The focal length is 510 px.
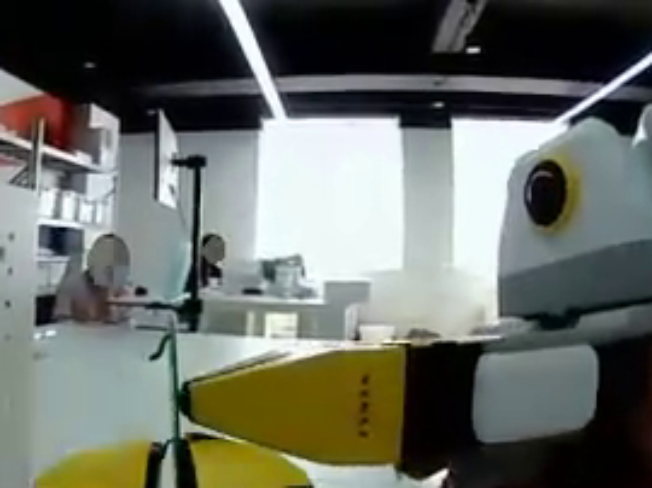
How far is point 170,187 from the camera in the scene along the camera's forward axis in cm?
207.0

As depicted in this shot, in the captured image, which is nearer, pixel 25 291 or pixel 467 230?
pixel 25 291

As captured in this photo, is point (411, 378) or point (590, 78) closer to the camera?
point (411, 378)

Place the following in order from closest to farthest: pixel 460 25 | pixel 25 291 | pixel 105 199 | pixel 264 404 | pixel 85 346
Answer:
pixel 264 404, pixel 25 291, pixel 85 346, pixel 460 25, pixel 105 199

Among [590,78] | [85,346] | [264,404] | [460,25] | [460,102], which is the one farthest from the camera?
[460,102]

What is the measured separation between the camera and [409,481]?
70.2 cm

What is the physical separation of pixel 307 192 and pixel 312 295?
1861 mm

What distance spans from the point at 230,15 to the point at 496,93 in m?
3.73

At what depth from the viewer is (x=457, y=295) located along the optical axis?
5.47 metres

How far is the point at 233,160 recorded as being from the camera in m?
5.40

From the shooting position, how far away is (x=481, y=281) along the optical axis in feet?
18.03

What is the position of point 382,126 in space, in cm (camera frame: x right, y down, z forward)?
(65.9, -124.9, 552.3)

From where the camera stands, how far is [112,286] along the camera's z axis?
6.805 feet

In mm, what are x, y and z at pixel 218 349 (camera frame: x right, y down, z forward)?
(-348, 354, 1668)

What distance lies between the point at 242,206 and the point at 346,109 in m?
1.54

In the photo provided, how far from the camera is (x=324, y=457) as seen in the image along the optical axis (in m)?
0.10

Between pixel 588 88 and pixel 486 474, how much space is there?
229.57 inches

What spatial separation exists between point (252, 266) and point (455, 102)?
3.10 m

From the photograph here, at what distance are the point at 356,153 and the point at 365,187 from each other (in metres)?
0.38

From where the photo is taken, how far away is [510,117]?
5.64 metres

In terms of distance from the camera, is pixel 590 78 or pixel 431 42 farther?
pixel 590 78

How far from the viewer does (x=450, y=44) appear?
14.522ft

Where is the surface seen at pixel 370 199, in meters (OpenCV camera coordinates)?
(0.484, -0.461, 5.445)
